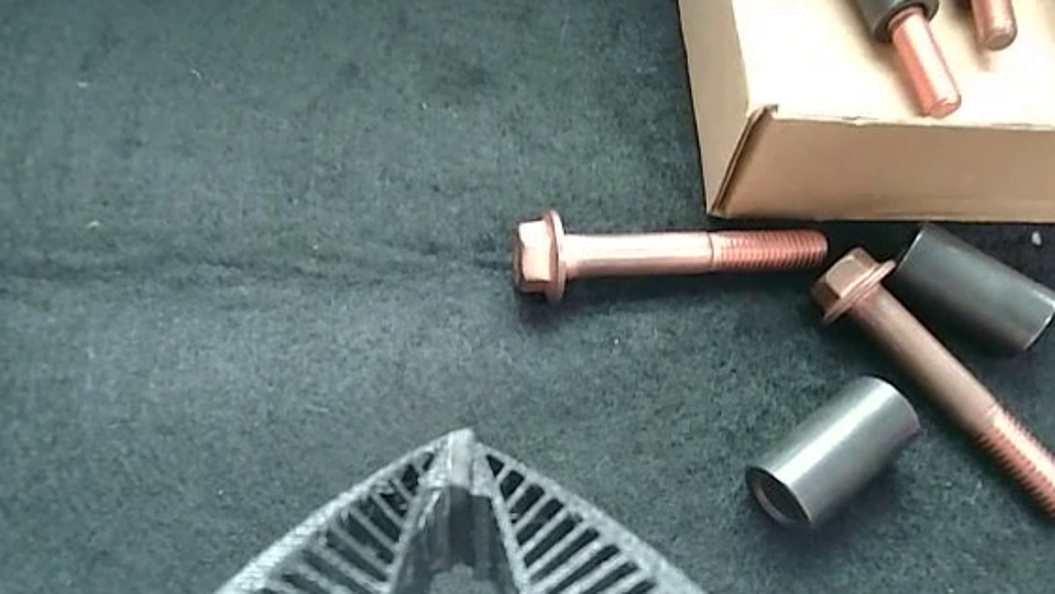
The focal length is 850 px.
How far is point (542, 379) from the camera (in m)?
0.182
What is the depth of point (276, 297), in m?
0.184
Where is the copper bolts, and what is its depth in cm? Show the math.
Location: (671, 252)
Opposite edges: (514, 255), (825, 255)
Apparent span = 825 - 514 = 311 px
True span ≈ 7.2 cm
Depth = focal length * true span / apparent span = 850 * 7.2 / 311 = 19.7 cm
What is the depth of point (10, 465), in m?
0.165
